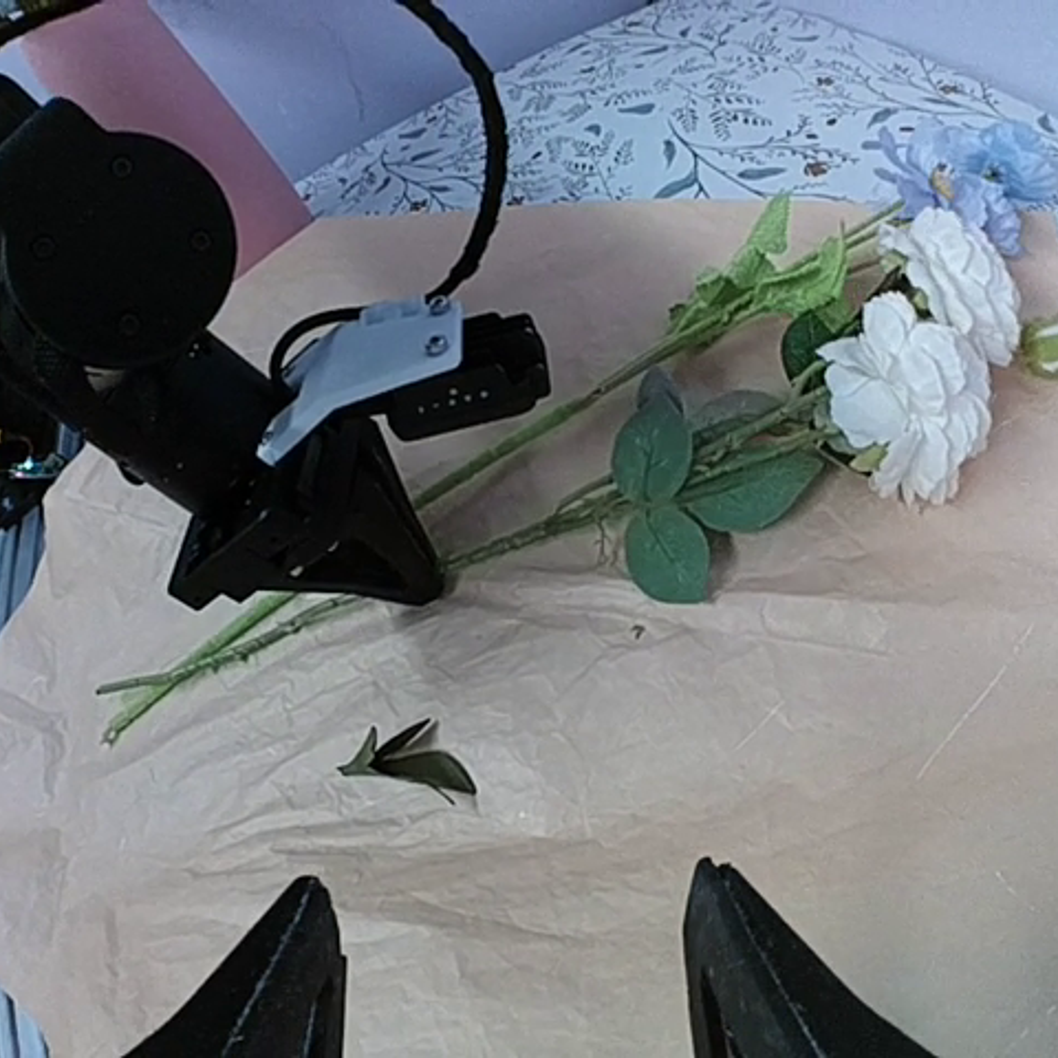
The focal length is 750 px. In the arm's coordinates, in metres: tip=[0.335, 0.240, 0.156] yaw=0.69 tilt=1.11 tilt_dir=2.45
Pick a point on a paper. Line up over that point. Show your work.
Paper: pixel (880, 728)
Spot straight below the gripper: (647, 945)
Error right in the image ≈ 0.074 m
Error up in the image ≈ 0.060 m
Image right, in the arm's axes = (cos(yaw), sin(yaw)) = (cos(0.69), sin(0.69)) = (0.771, 0.637)
Image up, in the arm's axes = (-sin(yaw), cos(yaw)) = (-0.637, 0.771)
Move = error right · image right + error up · image up = 0.074 · (0.771, 0.637) + 0.060 · (-0.637, 0.771) = (0.019, 0.093) m
New position = tip + move = (0.335, 0.240) + (0.019, 0.093) = (0.354, 0.333) m
Length of the move = √(0.019² + 0.093²) = 0.095 m
Lined up before the move (within 0.02 m)? 0.095 ≥ 0.02, so no
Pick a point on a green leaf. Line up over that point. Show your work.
Green leaf: pixel (664, 545)
Spot straight below the gripper: (647, 945)
Error right in the image ≈ 0.013 m
Error up in the image ≈ 0.144 m
Image right, in the arm's axes = (cos(yaw), sin(yaw)) = (cos(0.69), sin(0.69)) = (0.771, 0.637)
Image up, in the arm's axes = (-sin(yaw), cos(yaw)) = (-0.637, 0.771)
Move = error right · image right + error up · image up = 0.013 · (0.771, 0.637) + 0.144 · (-0.637, 0.771) = (-0.082, 0.119) m
New position = tip + move = (0.335, 0.240) + (-0.082, 0.119) = (0.253, 0.359) m
Length of the move = √((-0.082)² + 0.119²) = 0.145 m
Lined up before the move (within 0.02 m)? 0.145 ≥ 0.02, so no
